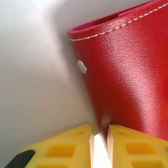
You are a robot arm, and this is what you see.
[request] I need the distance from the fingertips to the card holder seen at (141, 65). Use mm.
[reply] 43mm.
